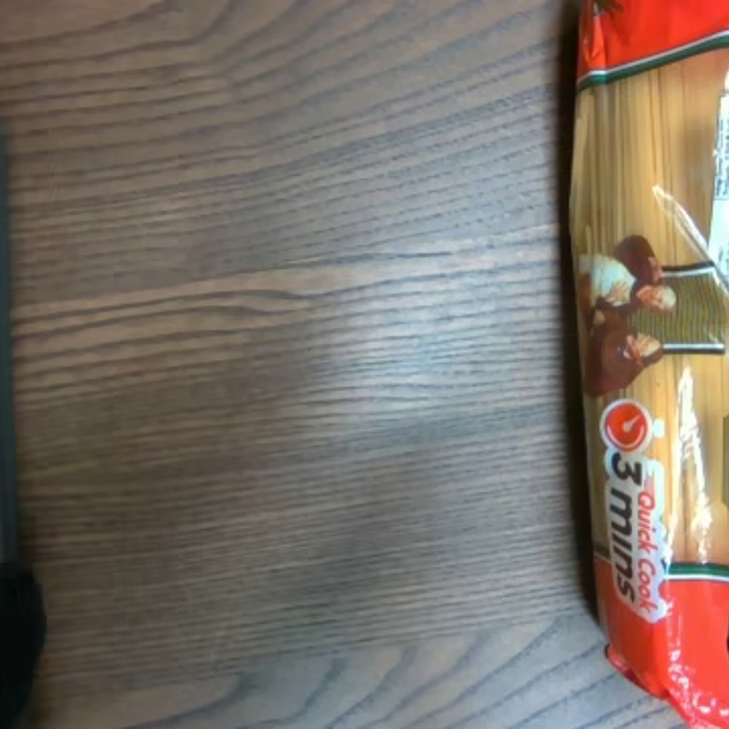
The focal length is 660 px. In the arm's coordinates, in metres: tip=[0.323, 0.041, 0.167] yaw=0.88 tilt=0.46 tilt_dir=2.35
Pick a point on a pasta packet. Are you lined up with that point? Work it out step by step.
Pasta packet: at (681, 320)
Going straight down, the gripper lands at: (352, 451)
Error right in the picture ≈ 0.111 m
Error up in the picture ≈ 0.051 m
Picture right, in the arm's axes = (cos(yaw), sin(yaw)) = (cos(0.88), sin(0.88)) = (0.637, 0.771)
Picture up, in the arm's axes = (-sin(yaw), cos(yaw)) = (-0.771, 0.637)
Move = error right * picture right + error up * picture up = 0.111 * (0.637, 0.771) + 0.051 * (-0.771, 0.637) = (0.031, 0.118) m
New position = tip + move = (0.323, 0.041) + (0.031, 0.118) = (0.354, 0.159) m
Length of the move = sqrt(0.031^2 + 0.118^2) = 0.122 m
Lined up (within 0.02 m)? 0.122 >= 0.02, so no
